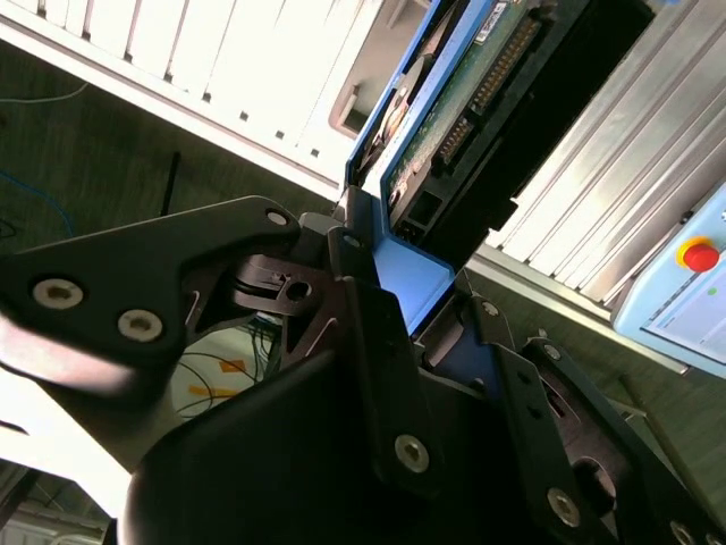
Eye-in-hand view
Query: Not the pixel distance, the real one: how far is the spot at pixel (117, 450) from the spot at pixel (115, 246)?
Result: ~3.4 cm
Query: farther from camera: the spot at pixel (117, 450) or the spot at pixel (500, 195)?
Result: the spot at pixel (500, 195)
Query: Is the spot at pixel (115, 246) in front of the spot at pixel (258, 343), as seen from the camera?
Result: yes
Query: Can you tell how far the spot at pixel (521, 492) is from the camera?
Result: ~7.2 cm
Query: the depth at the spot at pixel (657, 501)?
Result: ~8.6 cm
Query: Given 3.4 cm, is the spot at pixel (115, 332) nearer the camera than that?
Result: no
